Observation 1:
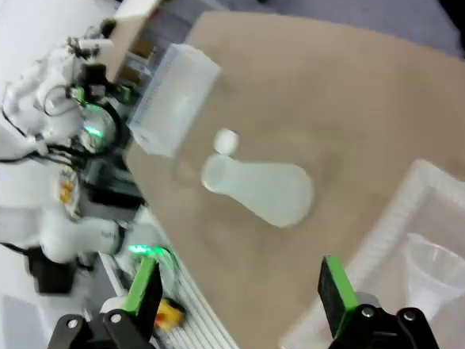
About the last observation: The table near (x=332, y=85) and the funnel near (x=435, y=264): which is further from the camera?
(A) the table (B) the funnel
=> (A)
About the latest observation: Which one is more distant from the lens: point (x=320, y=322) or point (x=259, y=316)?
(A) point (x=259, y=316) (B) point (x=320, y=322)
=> (A)
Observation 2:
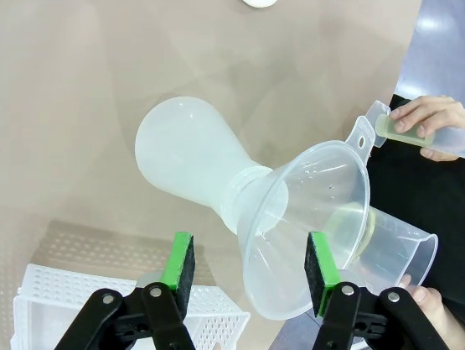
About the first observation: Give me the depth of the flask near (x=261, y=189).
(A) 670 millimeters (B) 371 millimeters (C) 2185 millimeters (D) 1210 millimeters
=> (B)
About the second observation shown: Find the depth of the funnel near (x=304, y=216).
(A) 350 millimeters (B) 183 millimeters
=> (B)
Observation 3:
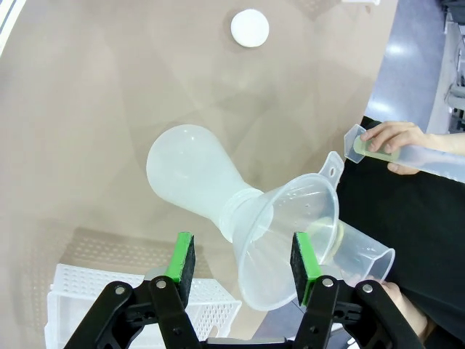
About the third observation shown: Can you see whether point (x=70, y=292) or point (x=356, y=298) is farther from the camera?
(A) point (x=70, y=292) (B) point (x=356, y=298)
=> (A)
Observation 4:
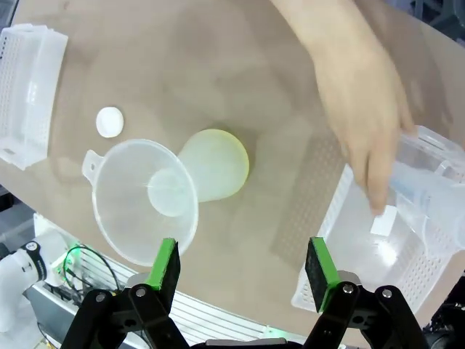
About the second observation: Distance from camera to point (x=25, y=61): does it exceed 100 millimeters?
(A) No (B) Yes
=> (B)
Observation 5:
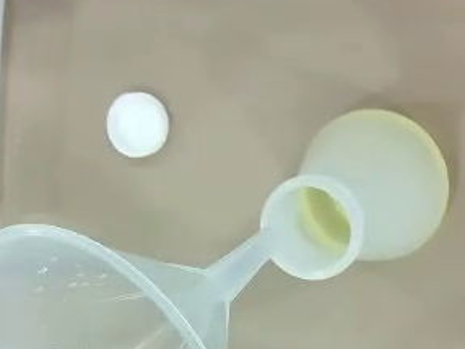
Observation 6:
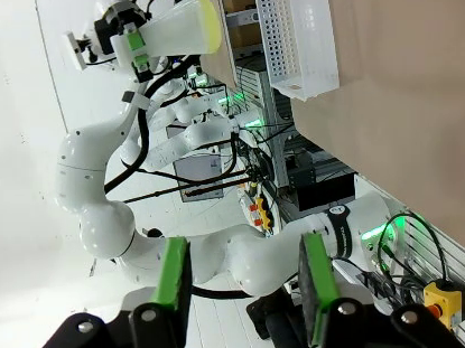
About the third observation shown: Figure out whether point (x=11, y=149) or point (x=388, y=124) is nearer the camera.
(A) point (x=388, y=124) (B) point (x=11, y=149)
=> (B)
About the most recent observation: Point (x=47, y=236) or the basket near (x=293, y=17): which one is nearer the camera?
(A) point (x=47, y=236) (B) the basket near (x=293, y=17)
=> (B)
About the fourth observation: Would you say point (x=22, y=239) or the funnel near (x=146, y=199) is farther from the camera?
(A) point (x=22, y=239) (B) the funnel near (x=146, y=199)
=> (A)
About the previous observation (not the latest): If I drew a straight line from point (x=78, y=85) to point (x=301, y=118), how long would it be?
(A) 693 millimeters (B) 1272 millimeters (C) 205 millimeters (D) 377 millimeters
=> (C)
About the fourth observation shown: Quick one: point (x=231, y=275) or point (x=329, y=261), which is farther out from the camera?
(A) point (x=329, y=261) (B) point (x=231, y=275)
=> (B)
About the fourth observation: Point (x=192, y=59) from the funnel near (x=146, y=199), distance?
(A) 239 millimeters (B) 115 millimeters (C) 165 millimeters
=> (A)
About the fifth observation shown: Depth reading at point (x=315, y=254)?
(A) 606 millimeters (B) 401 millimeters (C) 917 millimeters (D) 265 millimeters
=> (D)
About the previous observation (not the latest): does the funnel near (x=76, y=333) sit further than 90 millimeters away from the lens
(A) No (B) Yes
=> (B)
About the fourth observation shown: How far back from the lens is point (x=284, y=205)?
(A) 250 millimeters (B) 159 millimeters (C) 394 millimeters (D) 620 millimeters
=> (C)
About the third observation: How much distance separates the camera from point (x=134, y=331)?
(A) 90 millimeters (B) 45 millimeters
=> (A)
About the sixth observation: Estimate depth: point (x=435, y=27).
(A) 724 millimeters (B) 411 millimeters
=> (B)
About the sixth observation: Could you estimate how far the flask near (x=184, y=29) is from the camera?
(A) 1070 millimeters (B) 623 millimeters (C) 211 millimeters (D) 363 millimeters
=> (B)
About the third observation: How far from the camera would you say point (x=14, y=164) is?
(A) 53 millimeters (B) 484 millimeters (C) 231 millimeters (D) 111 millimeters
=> (C)
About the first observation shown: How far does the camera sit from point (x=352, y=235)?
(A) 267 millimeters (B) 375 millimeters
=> (B)
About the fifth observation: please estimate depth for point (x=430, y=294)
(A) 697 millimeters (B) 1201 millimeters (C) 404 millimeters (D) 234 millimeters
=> (C)
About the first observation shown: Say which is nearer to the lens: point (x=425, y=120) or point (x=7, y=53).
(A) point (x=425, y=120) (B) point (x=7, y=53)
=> (A)
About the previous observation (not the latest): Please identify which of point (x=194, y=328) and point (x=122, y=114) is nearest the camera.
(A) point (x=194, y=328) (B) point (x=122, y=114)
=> (A)
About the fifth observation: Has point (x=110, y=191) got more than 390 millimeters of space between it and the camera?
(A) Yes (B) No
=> (A)
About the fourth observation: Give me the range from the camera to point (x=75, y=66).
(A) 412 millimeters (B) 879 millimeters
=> (A)
